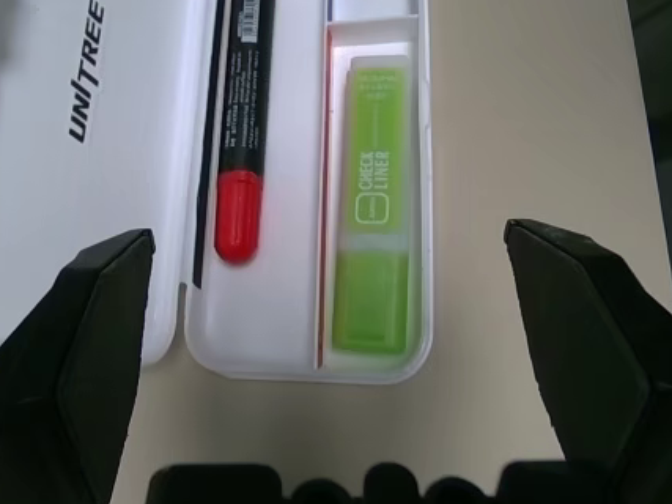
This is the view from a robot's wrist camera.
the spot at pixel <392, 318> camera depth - 9 inches
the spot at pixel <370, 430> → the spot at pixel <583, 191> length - 4 inches
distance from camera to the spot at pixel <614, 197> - 9 inches
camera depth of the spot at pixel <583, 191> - 9 inches
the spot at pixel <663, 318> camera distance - 4 inches
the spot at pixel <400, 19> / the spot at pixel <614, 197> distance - 4 inches
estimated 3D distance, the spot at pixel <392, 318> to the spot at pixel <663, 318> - 5 inches
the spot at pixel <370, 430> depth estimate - 9 inches
